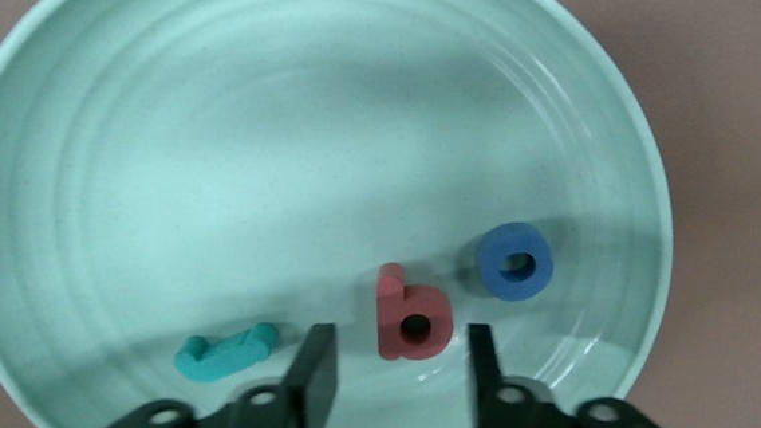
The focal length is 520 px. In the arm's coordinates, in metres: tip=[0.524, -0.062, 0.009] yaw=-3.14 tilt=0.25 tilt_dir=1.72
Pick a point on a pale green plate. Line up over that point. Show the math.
Pale green plate: at (272, 102)
Spot straight below the gripper: (400, 349)
Gap right in the image ≈ -0.035 m
Gap up in the image ≈ 0.078 m
Image right, in the arm's axes = (cos(yaw), sin(yaw)) = (cos(-3.14), sin(-3.14)) = (-1.000, -0.002)
Image up, in the arm's axes = (-sin(yaw), cos(yaw)) = (0.002, -1.000)
Move = gap right × image right + gap up × image up = -0.035 × (-1.000, -0.002) + 0.078 × (0.002, -1.000) = (0.035, -0.078) m
Target = tip + move = (0.524, -0.062) + (0.035, -0.078) = (0.559, -0.140) m
Length of the move = √(0.035² + (-0.078)²) = 0.085 m
Lined up before the move (within 0.02 m)? 0.085 ≥ 0.02, so no
